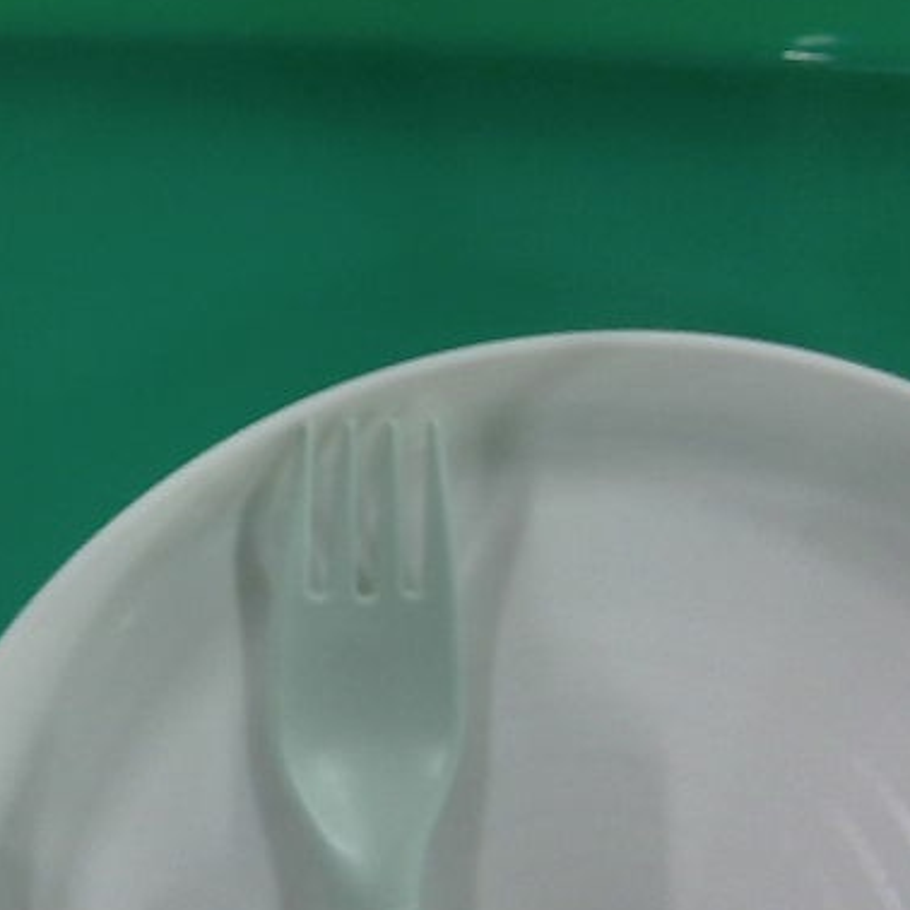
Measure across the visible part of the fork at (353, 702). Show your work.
Physical size ≈ 2.2 cm
Opposite edges: (270, 702), (461, 702)
Apparent size = 461 - 270 = 191 px
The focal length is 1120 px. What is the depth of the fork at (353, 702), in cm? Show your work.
Distance = focal length * physical size / apparent size = 1120 * 2.2 / 191 = 12.9 cm
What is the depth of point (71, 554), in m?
0.14
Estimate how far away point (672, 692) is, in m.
0.13
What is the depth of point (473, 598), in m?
0.13
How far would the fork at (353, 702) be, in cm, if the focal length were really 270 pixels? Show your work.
Distance = focal length * physical size / apparent size = 270 * 2.2 / 191 = 3.1 cm
